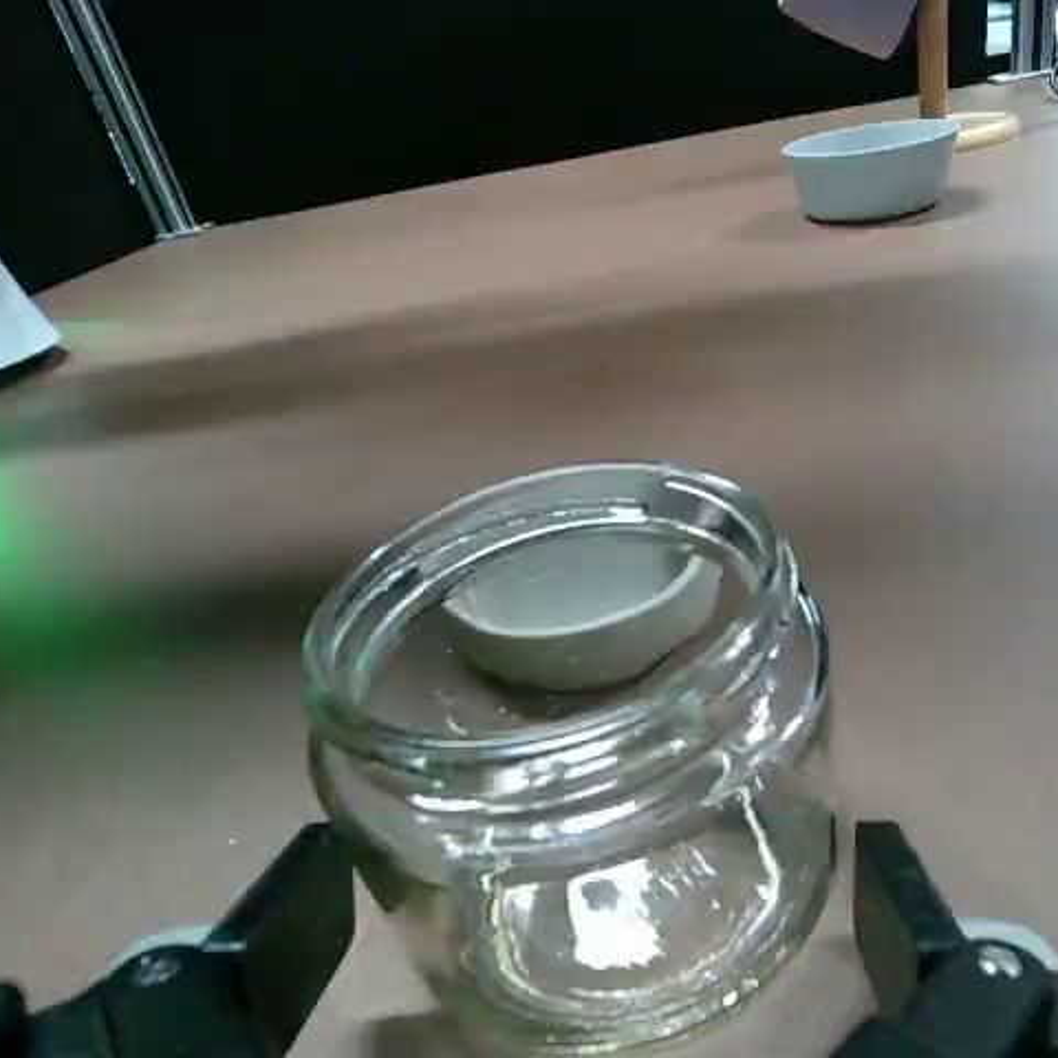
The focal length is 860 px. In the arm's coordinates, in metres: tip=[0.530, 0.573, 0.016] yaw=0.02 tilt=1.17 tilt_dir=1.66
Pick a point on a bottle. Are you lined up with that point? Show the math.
Bottle: at (571, 763)
Where the gripper would land, going straight down: (625, 890)
Error right in the picture ≈ 0.005 m, after correcting for the viewing angle (in raw pixels, the point is left of the landing spot)
Error up in the picture ≈ -0.023 m, after correcting for the viewing angle (in raw pixels, the point is above the landing spot)
Picture right, in the arm's axes = (cos(yaw), sin(yaw)) = (cos(0.02), sin(0.02)) = (1.000, 0.020)
Picture up, in the arm's axes = (-sin(yaw), cos(yaw)) = (-0.020, 1.000)
Move = error right × picture right + error up × picture up = 0.005 × (1.000, 0.020) + (-0.023) × (-0.020, 1.000) = (0.005, -0.023) m
New position = tip + move = (0.530, 0.573) + (0.005, -0.023) = (0.535, 0.550) m
Distance to move = √(0.005² + (-0.023)²) = 0.024 m
Lined up (within 0.02 m)? 0.024 ≥ 0.02, so no
